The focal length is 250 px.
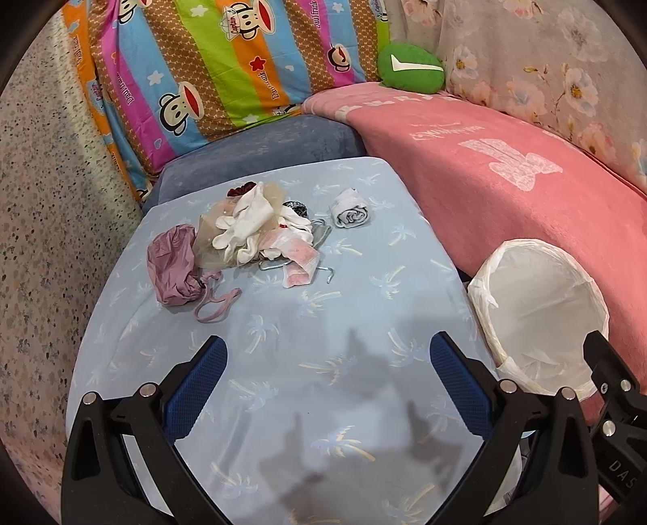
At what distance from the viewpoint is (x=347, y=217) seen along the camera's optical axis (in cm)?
37.5

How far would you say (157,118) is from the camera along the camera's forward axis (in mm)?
670

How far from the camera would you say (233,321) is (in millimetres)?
293

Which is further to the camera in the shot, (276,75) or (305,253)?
(276,75)

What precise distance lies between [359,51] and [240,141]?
752mm

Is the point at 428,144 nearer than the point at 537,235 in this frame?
No

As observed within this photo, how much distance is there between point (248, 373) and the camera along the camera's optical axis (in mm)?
244

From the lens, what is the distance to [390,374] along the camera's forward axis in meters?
0.228

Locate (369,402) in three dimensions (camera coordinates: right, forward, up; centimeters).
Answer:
(3.9, 21.1, -13.4)

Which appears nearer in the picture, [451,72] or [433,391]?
[433,391]

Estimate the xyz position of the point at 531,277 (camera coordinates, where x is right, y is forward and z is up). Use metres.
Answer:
(0.349, 0.325, -0.024)

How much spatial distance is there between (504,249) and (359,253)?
21.5 cm

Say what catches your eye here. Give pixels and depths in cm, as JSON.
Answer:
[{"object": "mauve bag", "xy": [174, 265], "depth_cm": 36.3}, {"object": "desk", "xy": [364, 259], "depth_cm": 33.7}, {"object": "rolled grey cloth", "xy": [350, 211], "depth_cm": 36.1}]

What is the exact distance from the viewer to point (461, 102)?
79.5cm

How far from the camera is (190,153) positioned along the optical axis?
84.9 centimetres

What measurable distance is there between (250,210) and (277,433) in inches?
11.00

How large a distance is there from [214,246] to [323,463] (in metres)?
0.323

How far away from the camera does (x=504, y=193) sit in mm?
359
